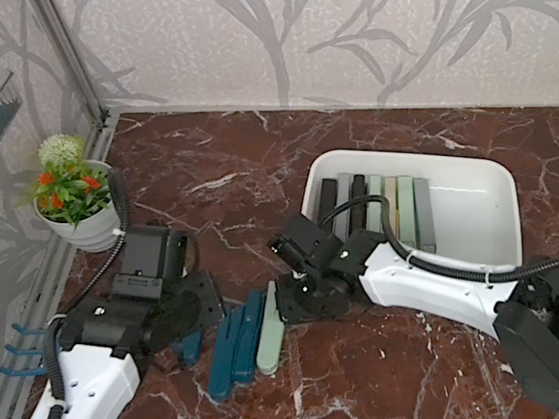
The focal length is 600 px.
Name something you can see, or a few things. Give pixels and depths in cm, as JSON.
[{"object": "dark teal folded pliers", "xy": [233, 329], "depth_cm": 91.2}]
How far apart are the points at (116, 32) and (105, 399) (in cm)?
79.8
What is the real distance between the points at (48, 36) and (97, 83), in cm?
14.3
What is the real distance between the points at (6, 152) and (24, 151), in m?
0.04
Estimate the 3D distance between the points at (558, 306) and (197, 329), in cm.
41.4
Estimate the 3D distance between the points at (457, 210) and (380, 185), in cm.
14.1
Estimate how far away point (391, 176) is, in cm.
108.6
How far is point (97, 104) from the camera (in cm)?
124.4
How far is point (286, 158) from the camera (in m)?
1.15
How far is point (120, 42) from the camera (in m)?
1.14
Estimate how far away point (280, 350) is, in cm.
90.1
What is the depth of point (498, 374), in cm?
88.8
